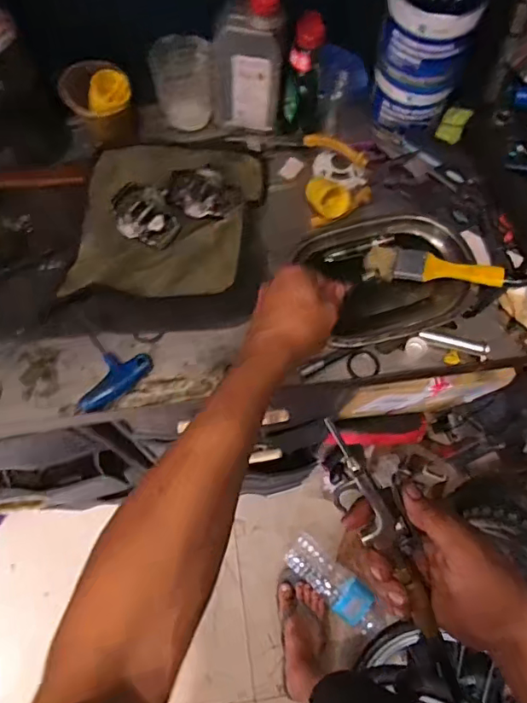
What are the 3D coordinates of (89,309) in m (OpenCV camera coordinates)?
(-0.198, -0.048, 0.612)

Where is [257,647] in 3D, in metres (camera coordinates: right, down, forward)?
(-0.013, 0.697, 1.267)

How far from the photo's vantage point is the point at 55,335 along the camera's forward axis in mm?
607

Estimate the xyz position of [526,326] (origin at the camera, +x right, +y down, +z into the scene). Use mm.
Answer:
(299, -29, 610)

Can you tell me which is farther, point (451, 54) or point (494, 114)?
point (494, 114)

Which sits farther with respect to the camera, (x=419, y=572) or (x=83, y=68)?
(x=83, y=68)

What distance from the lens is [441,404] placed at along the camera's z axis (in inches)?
43.10

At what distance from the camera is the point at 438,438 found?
139.4 centimetres

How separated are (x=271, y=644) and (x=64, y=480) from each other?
0.715 meters

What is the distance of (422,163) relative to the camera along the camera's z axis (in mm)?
676

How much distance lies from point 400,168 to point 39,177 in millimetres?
453

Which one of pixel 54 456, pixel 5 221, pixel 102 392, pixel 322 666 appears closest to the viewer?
pixel 102 392

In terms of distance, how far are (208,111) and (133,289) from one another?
0.262 metres

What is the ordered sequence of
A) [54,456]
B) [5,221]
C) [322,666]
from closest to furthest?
[5,221], [54,456], [322,666]

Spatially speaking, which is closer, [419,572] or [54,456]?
[419,572]

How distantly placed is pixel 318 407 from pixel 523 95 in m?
0.479

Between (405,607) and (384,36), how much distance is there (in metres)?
0.580

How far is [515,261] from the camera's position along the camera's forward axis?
0.635 meters

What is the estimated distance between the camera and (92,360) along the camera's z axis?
1.946 ft

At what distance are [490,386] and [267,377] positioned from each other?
0.763 metres

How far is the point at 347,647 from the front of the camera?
1.238m

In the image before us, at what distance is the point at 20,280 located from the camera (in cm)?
61.4

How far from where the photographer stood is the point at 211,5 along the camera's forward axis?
1.925ft
